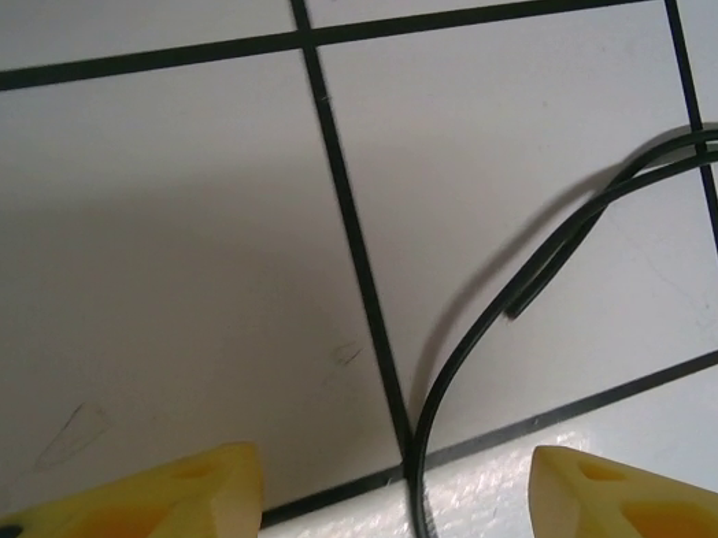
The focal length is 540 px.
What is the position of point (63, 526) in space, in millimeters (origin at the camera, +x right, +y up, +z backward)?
(-36, -31, -66)

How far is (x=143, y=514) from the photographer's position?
2.87 inches

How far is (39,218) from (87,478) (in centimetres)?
5.3

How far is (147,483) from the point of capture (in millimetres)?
77

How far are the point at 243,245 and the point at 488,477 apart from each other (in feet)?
0.259

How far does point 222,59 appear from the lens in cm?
11.7

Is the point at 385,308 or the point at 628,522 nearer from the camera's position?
the point at 628,522

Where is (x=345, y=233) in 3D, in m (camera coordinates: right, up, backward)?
(-0.003, 0.008, -0.122)

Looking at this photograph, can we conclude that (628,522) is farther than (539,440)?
No

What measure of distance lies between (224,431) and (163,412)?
0.013m

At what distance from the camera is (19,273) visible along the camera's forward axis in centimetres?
10.8

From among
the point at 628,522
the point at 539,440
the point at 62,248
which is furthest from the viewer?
the point at 539,440

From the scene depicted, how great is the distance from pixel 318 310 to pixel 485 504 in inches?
2.44

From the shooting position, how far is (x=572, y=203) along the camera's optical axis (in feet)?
0.438

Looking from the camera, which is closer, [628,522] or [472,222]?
[628,522]

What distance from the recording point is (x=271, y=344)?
118mm

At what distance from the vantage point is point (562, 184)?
0.437ft

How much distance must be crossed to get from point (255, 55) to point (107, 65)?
0.097 feet

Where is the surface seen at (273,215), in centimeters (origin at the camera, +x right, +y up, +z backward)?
(-1.8, 1.2, -11.8)

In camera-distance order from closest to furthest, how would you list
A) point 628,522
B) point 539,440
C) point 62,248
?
1. point 628,522
2. point 62,248
3. point 539,440

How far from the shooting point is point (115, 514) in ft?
0.237

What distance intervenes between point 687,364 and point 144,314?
13.6 centimetres

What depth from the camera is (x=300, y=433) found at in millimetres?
119
